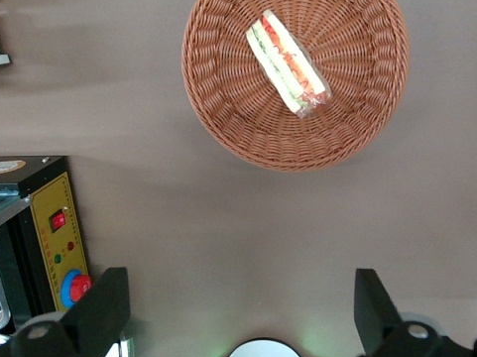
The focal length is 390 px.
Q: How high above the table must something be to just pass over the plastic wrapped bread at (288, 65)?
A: Measured up from the table, the highest point of the plastic wrapped bread at (288, 65) is at 132 millimetres.
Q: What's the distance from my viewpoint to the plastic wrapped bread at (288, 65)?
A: From the viewpoint of this photo, the plastic wrapped bread at (288, 65) is 455 millimetres away.
